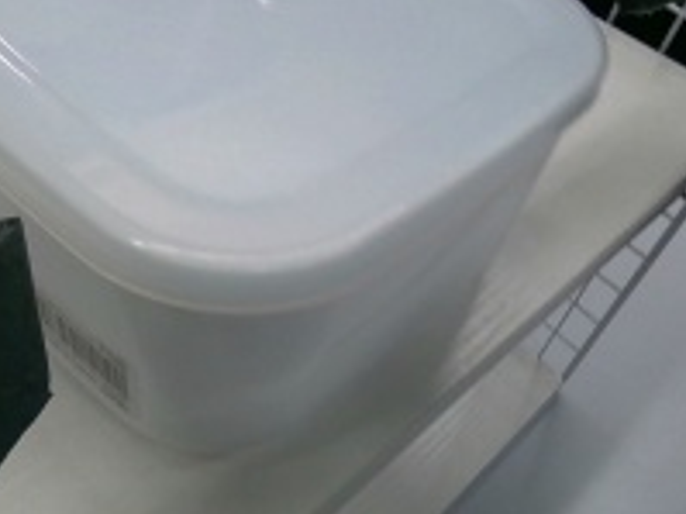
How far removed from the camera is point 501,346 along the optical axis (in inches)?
7.26

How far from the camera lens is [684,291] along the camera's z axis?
0.507m

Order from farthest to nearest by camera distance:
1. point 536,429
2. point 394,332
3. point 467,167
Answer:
point 536,429 > point 394,332 > point 467,167

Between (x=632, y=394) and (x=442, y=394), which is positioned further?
(x=632, y=394)

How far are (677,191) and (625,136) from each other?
2.6cm

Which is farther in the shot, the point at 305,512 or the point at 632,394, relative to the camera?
the point at 632,394

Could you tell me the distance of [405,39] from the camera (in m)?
0.165

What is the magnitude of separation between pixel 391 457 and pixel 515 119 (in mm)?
76

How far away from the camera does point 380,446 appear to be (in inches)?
6.24

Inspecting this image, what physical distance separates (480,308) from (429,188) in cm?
6.7

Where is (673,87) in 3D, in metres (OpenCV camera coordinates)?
(0.125, -0.064, 0.286)

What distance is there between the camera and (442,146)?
0.140 metres

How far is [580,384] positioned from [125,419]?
1.125 ft

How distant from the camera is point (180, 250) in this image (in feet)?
0.363

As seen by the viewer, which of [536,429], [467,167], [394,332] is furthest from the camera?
[536,429]

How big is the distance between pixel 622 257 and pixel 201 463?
0.432 metres

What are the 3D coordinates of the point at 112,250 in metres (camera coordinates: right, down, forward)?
(-0.035, -0.001, 0.112)

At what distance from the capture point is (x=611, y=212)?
0.227 metres

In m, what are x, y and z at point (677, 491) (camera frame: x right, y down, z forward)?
(0.180, 0.126, 0.401)

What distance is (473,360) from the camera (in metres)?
0.178

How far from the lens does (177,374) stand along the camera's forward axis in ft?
0.436

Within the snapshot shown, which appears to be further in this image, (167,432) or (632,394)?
(632,394)

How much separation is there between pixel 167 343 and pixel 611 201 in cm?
15.6
